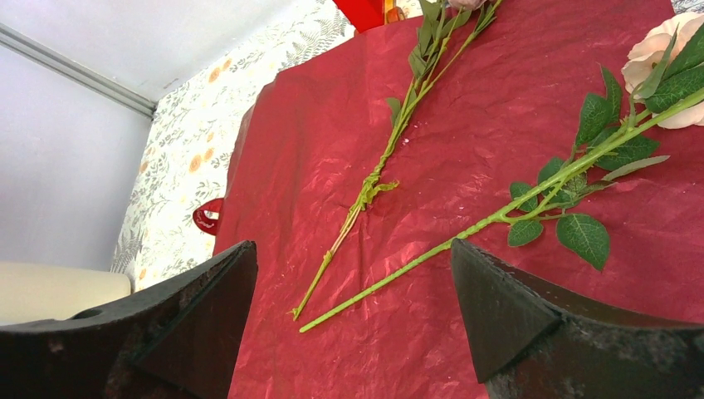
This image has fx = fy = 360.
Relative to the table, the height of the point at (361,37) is 2.9 centimeters.
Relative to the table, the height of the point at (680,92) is 3.3 centimeters.
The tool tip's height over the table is 16.5 centimeters.
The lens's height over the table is 28.2 centimeters.
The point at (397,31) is 1.7 centimeters above the table.
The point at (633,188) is 0.0 centimeters above the table.
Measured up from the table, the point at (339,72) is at 2.3 centimeters.
